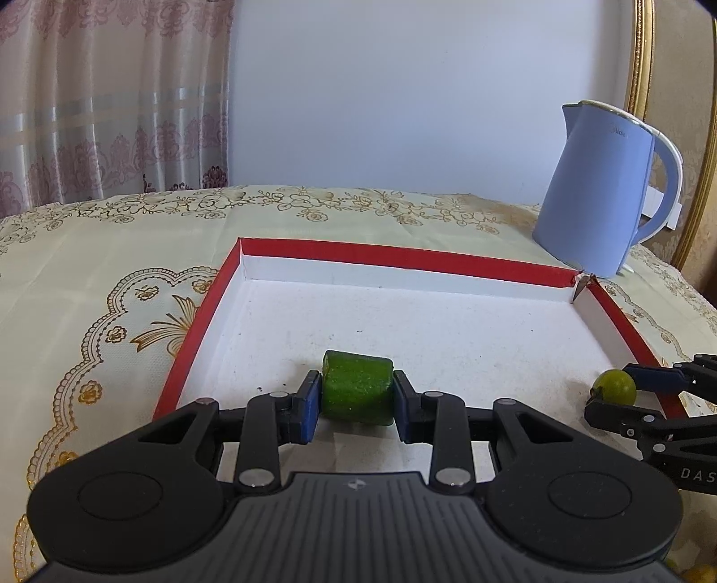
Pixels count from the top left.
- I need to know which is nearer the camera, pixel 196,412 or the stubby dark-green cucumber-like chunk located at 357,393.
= pixel 196,412
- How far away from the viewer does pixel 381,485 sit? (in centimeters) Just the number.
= 5.9
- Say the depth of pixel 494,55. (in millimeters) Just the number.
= 710
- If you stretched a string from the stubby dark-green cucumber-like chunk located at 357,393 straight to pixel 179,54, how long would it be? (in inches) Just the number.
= 43.6
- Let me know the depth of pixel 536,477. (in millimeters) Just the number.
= 55
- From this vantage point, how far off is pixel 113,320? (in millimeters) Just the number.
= 201
